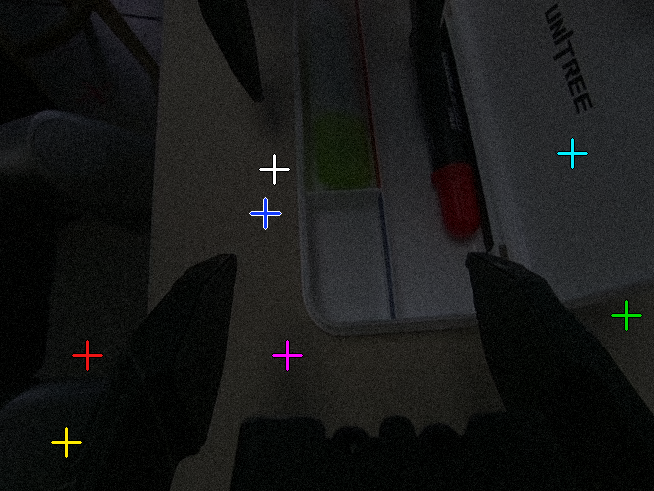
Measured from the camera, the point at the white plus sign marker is 204 millimetres away.
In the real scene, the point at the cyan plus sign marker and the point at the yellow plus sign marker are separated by 343 millimetres, point to point.
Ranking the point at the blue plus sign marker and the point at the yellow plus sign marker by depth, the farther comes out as the point at the yellow plus sign marker.
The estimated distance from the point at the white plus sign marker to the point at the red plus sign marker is 877 millimetres.
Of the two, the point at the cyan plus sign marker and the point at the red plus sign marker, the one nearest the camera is the point at the cyan plus sign marker.
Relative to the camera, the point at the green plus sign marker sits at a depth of 178 millimetres.
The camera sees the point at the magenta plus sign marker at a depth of 173 millimetres.
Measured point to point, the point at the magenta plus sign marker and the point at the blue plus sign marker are 68 millimetres apart.
